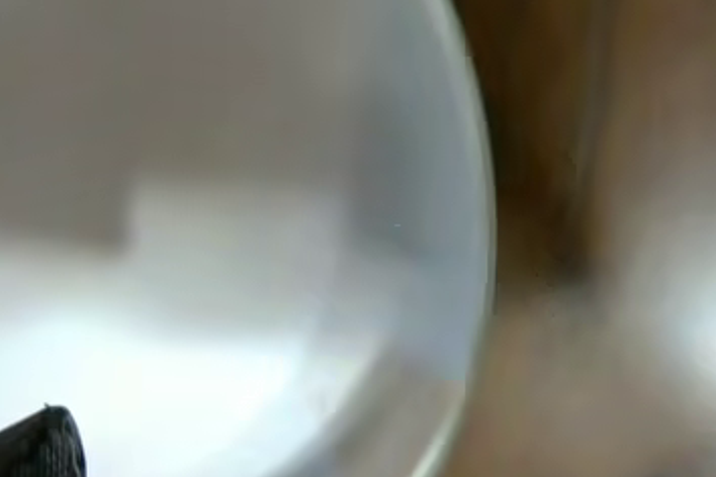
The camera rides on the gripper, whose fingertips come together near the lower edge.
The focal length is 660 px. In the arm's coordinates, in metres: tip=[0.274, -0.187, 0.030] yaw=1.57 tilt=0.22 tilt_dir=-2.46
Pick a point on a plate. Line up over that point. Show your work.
Plate: pixel (118, 166)
Going straight down, the gripper lands at: (422, 350)
Offset right in the picture ~ -0.062 m
Offset up in the picture ~ 0.035 m
Picture right, in the arm's axes = (cos(yaw), sin(yaw)) = (cos(1.57), sin(1.57)) = (0.001, 1.000)
Picture up, in the arm's axes = (-sin(yaw), cos(yaw)) = (-1.000, 0.001)
Move = offset right * picture right + offset up * picture up = -0.062 * (0.001, 1.000) + 0.035 * (-1.000, 0.001) = (-0.035, -0.062) m
Goal = tip + move = (0.274, -0.187) + (-0.035, -0.062) = (0.239, -0.249) m
Length of the move = sqrt((-0.035)**2 + (-0.062)**2) = 0.071 m
Lined up before the move (within 0.02 m)? 0.071 >= 0.02, so no
